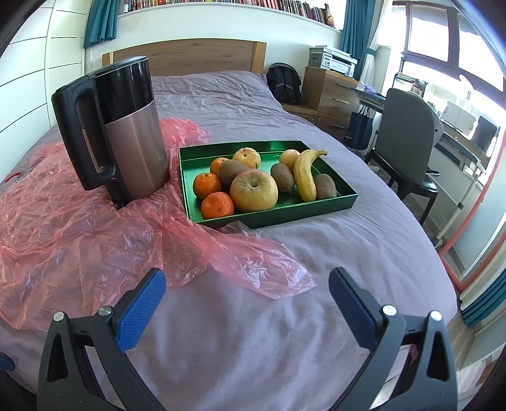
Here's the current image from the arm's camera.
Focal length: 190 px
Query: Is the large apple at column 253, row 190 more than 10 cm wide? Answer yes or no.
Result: no
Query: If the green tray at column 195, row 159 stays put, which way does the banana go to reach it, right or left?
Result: left
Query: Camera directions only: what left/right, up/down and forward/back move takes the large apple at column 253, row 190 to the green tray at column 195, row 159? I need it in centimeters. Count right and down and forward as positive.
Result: -11.7, -8.4, 14.1
